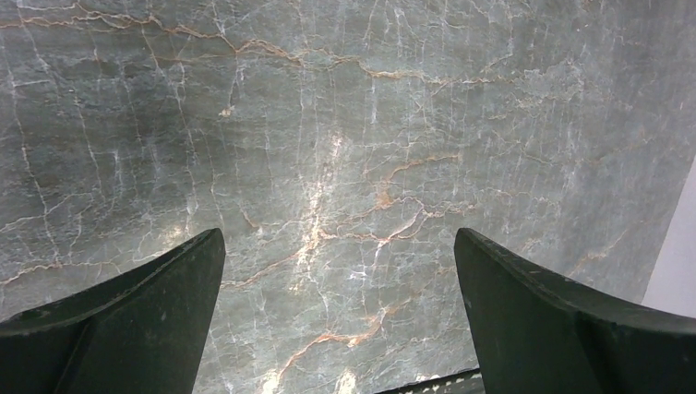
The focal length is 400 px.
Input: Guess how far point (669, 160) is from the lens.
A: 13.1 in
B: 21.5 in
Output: B
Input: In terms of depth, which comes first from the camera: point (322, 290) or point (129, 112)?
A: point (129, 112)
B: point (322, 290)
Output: A
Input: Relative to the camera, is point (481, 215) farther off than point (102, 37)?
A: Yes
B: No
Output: A
